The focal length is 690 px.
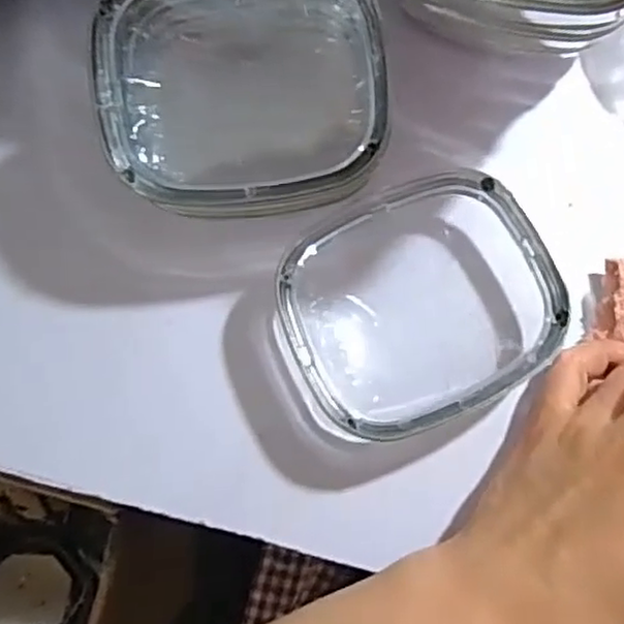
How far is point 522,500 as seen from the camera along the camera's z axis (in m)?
0.27

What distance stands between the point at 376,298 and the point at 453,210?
58 millimetres

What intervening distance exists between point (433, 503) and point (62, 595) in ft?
1.71

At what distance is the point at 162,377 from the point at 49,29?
0.19 m

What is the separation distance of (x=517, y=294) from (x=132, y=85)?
0.20 m

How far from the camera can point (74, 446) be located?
33.0cm

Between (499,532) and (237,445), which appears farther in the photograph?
(237,445)

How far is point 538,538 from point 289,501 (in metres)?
0.11

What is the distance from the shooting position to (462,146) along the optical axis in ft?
1.12

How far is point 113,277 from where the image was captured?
0.34m

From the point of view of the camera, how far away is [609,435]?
260 mm

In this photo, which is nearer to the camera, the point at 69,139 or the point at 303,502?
the point at 303,502

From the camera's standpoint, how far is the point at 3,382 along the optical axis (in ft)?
1.09

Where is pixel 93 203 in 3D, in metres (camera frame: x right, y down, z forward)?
(-0.104, -0.054, 0.340)

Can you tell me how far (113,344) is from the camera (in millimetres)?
343

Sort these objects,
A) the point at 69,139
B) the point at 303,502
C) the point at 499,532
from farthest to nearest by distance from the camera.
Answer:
the point at 69,139
the point at 303,502
the point at 499,532

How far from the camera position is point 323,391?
0.30 m

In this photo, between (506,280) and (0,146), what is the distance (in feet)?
0.84

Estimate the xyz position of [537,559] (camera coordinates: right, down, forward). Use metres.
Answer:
(0.079, 0.084, 0.248)

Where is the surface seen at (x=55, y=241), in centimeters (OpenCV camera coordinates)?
(-12.0, -3.5, 33.9)

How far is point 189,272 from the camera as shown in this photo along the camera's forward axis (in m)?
0.34

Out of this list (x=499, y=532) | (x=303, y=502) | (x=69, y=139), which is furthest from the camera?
(x=69, y=139)
